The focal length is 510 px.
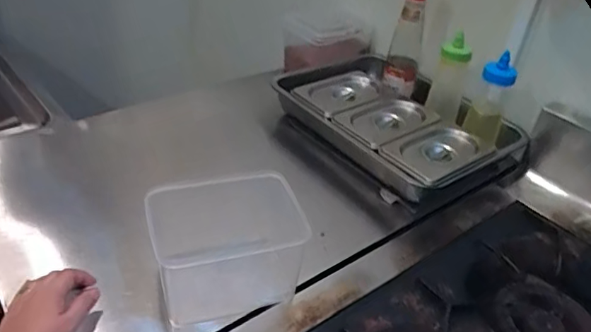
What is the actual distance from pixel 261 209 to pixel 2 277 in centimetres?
52.2

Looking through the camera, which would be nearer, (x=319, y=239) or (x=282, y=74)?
(x=319, y=239)

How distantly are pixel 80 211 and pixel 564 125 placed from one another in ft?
2.83

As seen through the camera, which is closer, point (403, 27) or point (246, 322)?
point (246, 322)

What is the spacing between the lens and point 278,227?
67.1cm

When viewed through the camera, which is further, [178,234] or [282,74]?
[282,74]

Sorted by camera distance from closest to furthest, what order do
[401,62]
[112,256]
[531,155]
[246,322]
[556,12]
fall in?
[246,322], [112,256], [556,12], [531,155], [401,62]

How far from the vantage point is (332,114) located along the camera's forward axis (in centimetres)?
84.1

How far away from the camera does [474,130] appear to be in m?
0.83

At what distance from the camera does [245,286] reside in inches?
23.79

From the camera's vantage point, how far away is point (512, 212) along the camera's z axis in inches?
29.86

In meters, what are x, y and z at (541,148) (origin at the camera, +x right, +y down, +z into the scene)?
(0.412, -0.029, 0.856)

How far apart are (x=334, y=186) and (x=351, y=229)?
72 millimetres

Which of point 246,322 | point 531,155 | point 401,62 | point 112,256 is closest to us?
point 246,322

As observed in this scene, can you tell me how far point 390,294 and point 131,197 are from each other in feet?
1.81

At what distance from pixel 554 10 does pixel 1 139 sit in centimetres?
90.3

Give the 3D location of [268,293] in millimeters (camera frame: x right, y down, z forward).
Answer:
(-32, 150, 603)

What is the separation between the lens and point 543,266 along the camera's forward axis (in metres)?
0.70

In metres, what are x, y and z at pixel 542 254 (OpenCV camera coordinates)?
(0.344, 0.124, 0.712)

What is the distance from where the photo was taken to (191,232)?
630mm

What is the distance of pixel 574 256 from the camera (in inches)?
27.93

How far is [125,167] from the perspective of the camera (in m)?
0.90

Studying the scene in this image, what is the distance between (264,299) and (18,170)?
55.3 centimetres
